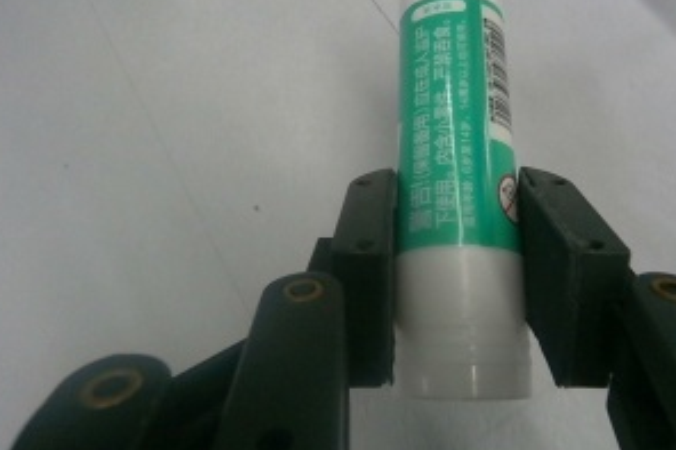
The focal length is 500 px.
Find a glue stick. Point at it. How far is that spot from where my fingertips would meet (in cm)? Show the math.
Where the fingertips would meet: at (451, 211), depth ≈ 11.2 cm
Glue stick: at (462, 332), depth ≈ 8.0 cm
Ahead = object depth − fingertip depth = 8.0 − 11.2 = -3.2 cm
Right of the fingertips ≈ -0.1 cm
Down from the fingertips ≈ 1.8 cm
Straight-line distance = √(ahead² + right² + down²) = √((-3.2)² + (-0.1)² + 1.8²) = 3.7 cm
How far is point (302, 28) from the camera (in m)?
0.184
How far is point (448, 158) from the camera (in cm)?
8.7
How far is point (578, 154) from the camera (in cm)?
16.3
